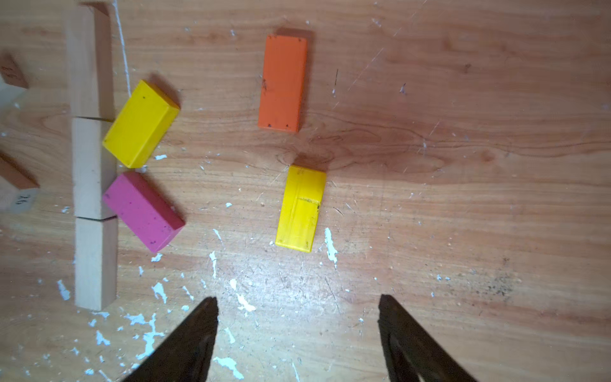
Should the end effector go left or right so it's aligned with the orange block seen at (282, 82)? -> For the orange block seen at (282, 82), it's left.
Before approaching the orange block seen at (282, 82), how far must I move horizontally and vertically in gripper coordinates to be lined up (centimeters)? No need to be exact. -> The gripper should go 1 cm left and 8 cm up.
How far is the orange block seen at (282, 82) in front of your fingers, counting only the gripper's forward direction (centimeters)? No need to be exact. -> Around 11 cm forward.
